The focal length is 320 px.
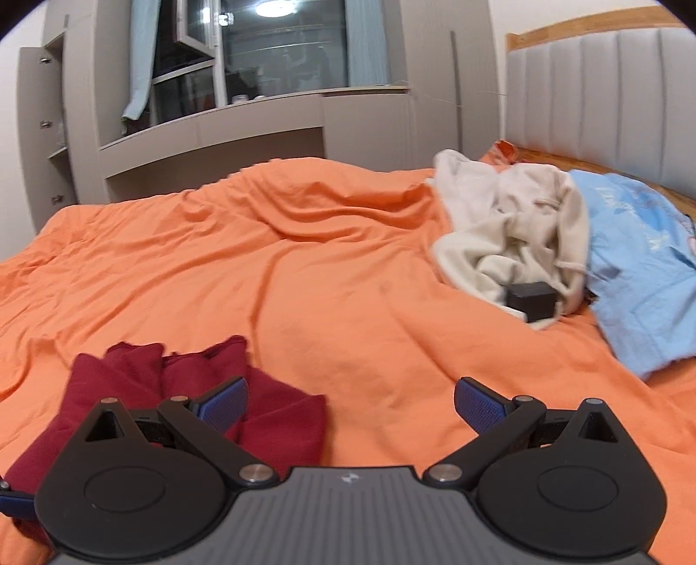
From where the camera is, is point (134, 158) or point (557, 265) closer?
point (557, 265)

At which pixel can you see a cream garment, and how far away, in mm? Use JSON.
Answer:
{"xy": [517, 230], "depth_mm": 437}

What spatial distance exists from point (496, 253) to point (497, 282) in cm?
6.0

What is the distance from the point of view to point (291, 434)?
0.760ft

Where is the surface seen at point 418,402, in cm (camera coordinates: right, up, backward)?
(5.6, -8.5, -26.2)

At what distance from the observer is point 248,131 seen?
58.13 inches

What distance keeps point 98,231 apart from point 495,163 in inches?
60.30

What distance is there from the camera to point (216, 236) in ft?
2.398

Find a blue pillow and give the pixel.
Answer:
[643,265]

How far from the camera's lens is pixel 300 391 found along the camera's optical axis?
0.888 ft

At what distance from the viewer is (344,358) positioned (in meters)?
0.302

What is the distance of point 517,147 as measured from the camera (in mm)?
1050

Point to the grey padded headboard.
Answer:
(609, 95)

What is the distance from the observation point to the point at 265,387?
27.5 centimetres

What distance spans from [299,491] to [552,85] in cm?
124.1

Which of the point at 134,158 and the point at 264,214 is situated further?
the point at 134,158

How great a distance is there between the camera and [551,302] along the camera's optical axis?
0.367 m

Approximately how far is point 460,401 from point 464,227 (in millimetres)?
473

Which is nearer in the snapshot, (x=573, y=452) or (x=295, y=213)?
(x=573, y=452)

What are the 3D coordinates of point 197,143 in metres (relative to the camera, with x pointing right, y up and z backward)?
(-0.842, 0.868, -1.463)
